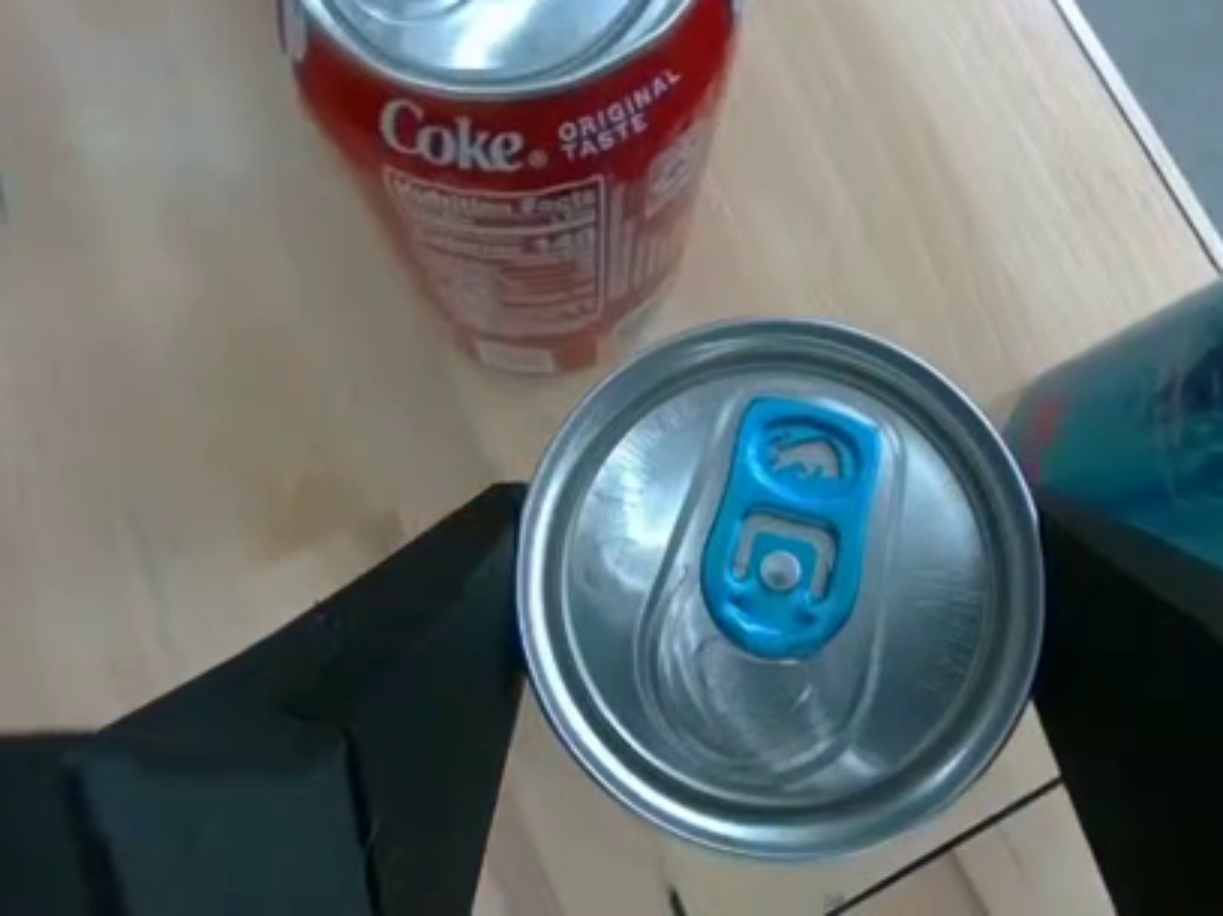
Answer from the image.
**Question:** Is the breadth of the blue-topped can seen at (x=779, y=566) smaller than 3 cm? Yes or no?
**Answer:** no

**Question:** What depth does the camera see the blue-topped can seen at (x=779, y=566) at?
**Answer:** around 93 mm

